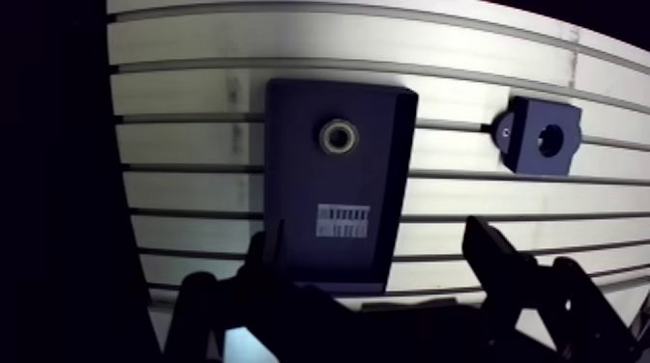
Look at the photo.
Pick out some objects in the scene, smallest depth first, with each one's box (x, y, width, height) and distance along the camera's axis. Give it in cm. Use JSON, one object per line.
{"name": "dark blue block", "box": [492, 98, 89, 77], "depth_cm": 31.2}
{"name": "dark blue block", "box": [264, 79, 154, 215], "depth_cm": 32.6}
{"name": "metal ring nut", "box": [318, 119, 41, 35], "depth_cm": 32.7}

